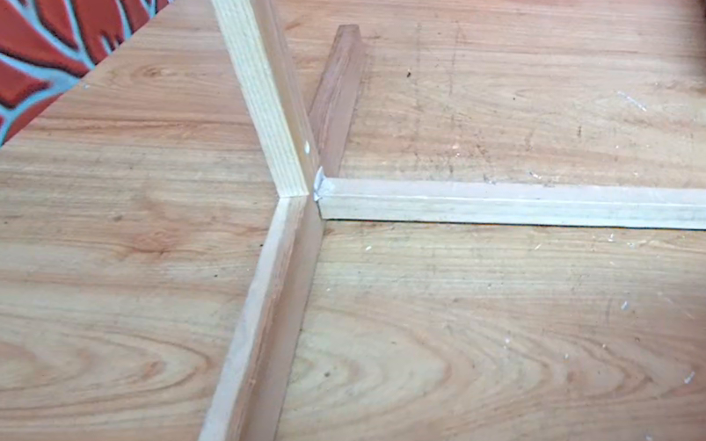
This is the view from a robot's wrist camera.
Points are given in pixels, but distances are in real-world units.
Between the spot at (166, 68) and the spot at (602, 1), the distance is 296 mm.
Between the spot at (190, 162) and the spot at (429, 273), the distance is 144 mm.
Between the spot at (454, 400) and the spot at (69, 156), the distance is 238 mm.
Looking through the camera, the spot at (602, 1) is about 405 mm away.
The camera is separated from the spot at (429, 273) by 251 mm.
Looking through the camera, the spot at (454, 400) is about 208 mm away.
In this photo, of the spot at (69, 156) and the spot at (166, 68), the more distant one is the spot at (166, 68).
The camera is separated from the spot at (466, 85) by 351 mm.
